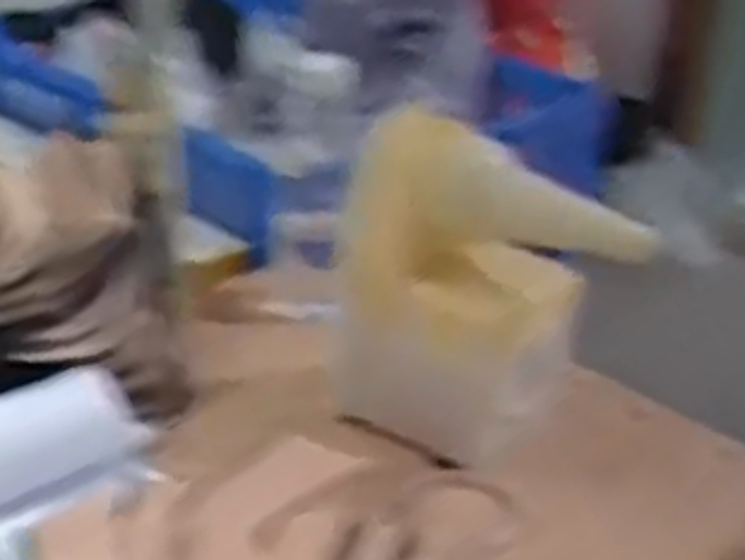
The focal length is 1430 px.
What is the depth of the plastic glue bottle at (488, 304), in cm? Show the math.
Opposite edges: (501, 144), (347, 416)
Real span ~ 20.4 cm
Apparent span = sqrt((501 - 347)**2 + (416 - 144)**2) = 313 px
Depth = focal length * real span / apparent span = 1430 * 20.4 / 313 = 93.2 cm
